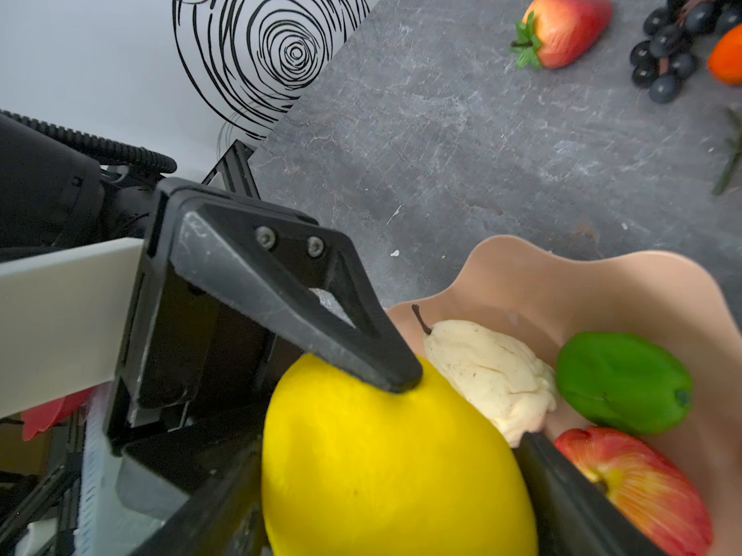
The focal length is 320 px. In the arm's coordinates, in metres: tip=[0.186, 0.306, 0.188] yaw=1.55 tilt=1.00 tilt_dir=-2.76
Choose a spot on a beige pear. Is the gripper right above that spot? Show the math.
Beige pear: pixel (488, 373)
Spot straight below the gripper: (390, 448)
Gap right in the image ≈ 0.003 m
Gap up in the image ≈ 0.029 m
Image right, in the arm's axes = (cos(yaw), sin(yaw)) = (cos(1.55), sin(1.55)) = (0.021, 1.000)
Image up, in the arm's axes = (-sin(yaw), cos(yaw)) = (-1.000, 0.021)
Move = gap right × image right + gap up × image up = 0.003 × (0.021, 1.000) + 0.029 × (-1.000, 0.021) = (-0.029, 0.004) m
New position = tip + move = (0.186, 0.306) + (-0.029, 0.004) = (0.157, 0.310) m
Distance to move = √((-0.029)² + 0.004²) = 0.029 m
Lined up (within 0.02 m)? 0.029 ≥ 0.02, so no
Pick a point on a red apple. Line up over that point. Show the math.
Red apple: pixel (637, 483)
Spot straight below the gripper: (390, 448)
Gap right in the image ≈ 0.063 m
Gap up in the image ≈ -0.017 m
Image right, in the arm's axes = (cos(yaw), sin(yaw)) = (cos(1.55), sin(1.55)) = (0.021, 1.000)
Image up, in the arm's axes = (-sin(yaw), cos(yaw)) = (-1.000, 0.021)
Move = gap right × image right + gap up × image up = 0.063 × (0.021, 1.000) + (-0.017) × (-1.000, 0.021) = (0.018, 0.063) m
New position = tip + move = (0.186, 0.306) + (0.018, 0.063) = (0.204, 0.369) m
Distance to move = √(0.018² + 0.063²) = 0.066 m
Lined up already (within 0.02 m)? 0.066 ≥ 0.02, so no
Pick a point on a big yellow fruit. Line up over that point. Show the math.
Big yellow fruit: pixel (393, 468)
Spot straight below the gripper: (390, 448)
Gap right in the image ≈ 0.014 m
Gap up in the image ≈ -0.001 m
Image right, in the arm's axes = (cos(yaw), sin(yaw)) = (cos(1.55), sin(1.55)) = (0.021, 1.000)
Image up, in the arm's axes = (-sin(yaw), cos(yaw)) = (-1.000, 0.021)
Move = gap right × image right + gap up × image up = 0.014 × (0.021, 1.000) + (-0.001) × (-1.000, 0.021) = (0.001, 0.014) m
New position = tip + move = (0.186, 0.306) + (0.001, 0.014) = (0.187, 0.320) m
Distance to move = √(0.001² + 0.014²) = 0.014 m
Lined up already (within 0.02 m)? 0.014 < 0.02, so yes
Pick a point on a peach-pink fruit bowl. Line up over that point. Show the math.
Peach-pink fruit bowl: pixel (593, 278)
Spot straight below the gripper: (390, 448)
Gap right in the image ≈ 0.067 m
Gap up in the image ≈ 0.080 m
Image right, in the arm's axes = (cos(yaw), sin(yaw)) = (cos(1.55), sin(1.55)) = (0.021, 1.000)
Image up, in the arm's axes = (-sin(yaw), cos(yaw)) = (-1.000, 0.021)
Move = gap right × image right + gap up × image up = 0.067 × (0.021, 1.000) + 0.080 × (-1.000, 0.021) = (-0.079, 0.069) m
New position = tip + move = (0.186, 0.306) + (-0.079, 0.069) = (0.107, 0.375) m
Distance to move = √((-0.079)² + 0.069²) = 0.105 m
Lined up already (within 0.02 m)? 0.105 ≥ 0.02, so no
